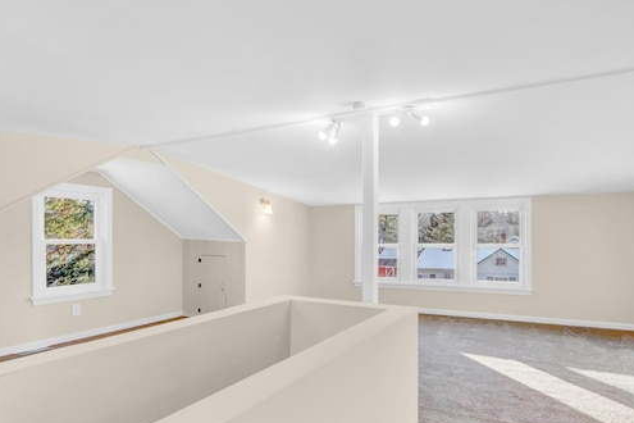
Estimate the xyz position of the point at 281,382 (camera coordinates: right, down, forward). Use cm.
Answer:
(-10, 49, 110)

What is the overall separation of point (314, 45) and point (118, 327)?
4.82 meters

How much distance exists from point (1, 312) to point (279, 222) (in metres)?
3.43

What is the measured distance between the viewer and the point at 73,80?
2388 millimetres

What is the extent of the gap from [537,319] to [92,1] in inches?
227

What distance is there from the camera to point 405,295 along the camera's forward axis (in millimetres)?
6040

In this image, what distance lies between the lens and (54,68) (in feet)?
7.32

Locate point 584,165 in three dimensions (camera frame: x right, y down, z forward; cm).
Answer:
(286, -48, 395)

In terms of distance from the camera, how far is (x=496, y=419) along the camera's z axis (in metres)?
2.55

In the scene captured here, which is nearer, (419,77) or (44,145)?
(419,77)

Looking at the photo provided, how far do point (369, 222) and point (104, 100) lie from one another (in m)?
2.01

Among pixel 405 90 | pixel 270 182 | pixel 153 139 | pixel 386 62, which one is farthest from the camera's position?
pixel 270 182

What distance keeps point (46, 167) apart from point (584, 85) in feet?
13.6

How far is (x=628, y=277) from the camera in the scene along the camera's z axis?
15.3 feet

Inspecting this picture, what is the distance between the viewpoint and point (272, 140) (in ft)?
12.6

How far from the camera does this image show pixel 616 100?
2567mm

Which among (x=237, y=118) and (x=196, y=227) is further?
(x=196, y=227)

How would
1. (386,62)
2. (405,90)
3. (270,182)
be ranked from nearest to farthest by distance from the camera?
(386,62) < (405,90) < (270,182)

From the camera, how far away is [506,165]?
4.12 metres

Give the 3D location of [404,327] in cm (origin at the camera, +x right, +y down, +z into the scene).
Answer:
(48, 63, 204)

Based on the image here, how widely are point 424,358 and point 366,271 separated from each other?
5.08ft

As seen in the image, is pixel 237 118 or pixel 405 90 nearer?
pixel 405 90

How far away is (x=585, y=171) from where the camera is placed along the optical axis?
411 centimetres
